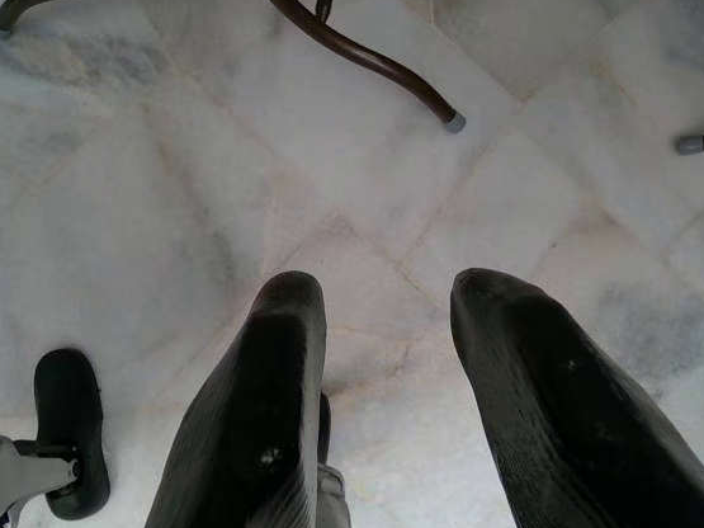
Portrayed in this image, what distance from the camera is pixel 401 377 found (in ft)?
2.150

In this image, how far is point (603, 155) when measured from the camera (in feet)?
2.392

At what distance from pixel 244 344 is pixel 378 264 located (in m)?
0.606

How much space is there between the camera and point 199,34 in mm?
701

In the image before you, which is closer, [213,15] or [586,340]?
[586,340]

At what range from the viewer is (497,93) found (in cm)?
72.9

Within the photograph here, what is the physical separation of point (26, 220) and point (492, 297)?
72.0cm

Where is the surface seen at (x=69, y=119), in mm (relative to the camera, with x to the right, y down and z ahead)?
(-381, -194, 668)

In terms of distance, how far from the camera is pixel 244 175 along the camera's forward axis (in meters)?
0.678

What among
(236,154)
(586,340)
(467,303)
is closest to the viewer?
(586,340)

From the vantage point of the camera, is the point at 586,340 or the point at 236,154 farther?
the point at 236,154

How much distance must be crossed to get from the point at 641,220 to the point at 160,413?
2.261 feet

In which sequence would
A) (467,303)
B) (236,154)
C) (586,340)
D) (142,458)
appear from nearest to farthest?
(586,340) → (467,303) → (142,458) → (236,154)

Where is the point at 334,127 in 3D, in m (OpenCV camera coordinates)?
(-0.025, -0.187, 0.698)

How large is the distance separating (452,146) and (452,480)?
0.436 meters

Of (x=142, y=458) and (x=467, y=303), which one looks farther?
(x=142, y=458)

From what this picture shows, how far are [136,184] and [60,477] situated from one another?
1.169 feet

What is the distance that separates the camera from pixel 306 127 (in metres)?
0.695

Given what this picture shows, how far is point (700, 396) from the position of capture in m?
0.688

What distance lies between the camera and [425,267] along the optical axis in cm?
68.0

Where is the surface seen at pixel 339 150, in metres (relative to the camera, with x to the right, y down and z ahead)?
(-0.017, -0.155, 0.694)

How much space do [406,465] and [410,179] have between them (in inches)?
14.50

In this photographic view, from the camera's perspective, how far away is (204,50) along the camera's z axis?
27.51 inches
